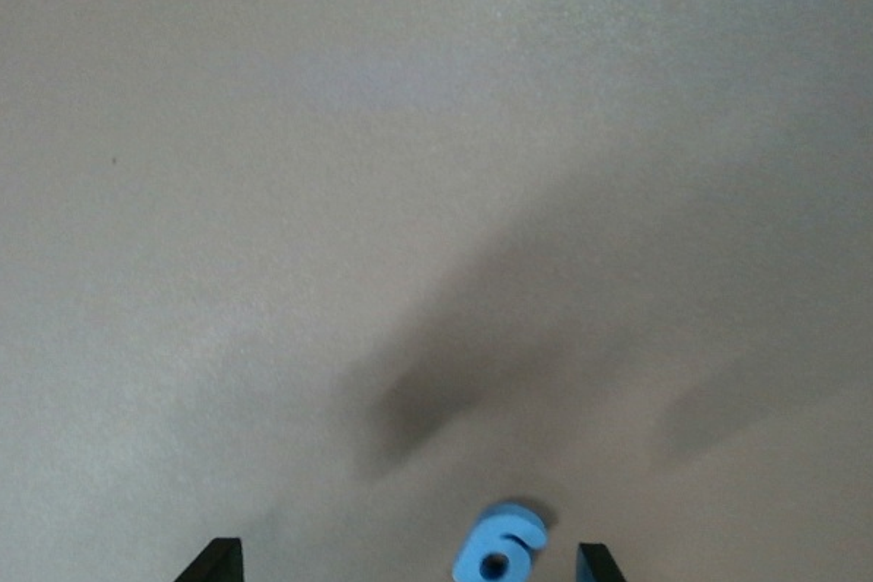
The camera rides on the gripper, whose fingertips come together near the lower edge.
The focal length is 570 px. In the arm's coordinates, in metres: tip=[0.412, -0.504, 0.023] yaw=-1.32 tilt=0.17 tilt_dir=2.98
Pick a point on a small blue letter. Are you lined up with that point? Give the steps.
Small blue letter: pixel (497, 552)
Where the gripper would land: (422, 513)
Gap right in the image: about 0.026 m
Gap up in the image: about -0.011 m
Image right, in the arm's axes = (cos(yaw), sin(yaw)) = (cos(-1.32), sin(-1.32)) = (0.248, -0.969)
Image up, in the arm's axes = (-sin(yaw), cos(yaw)) = (0.969, 0.248)
Move = gap right * image right + gap up * image up = 0.026 * (0.248, -0.969) + (-0.011) * (0.969, 0.248) = (-0.004, -0.028) m
New position = tip + move = (0.412, -0.504) + (-0.004, -0.028) = (0.408, -0.532) m
Distance to move = sqrt((-0.004)^2 + (-0.028)^2) = 0.028 m
Lined up (within 0.02 m)? 0.028 >= 0.02, so no
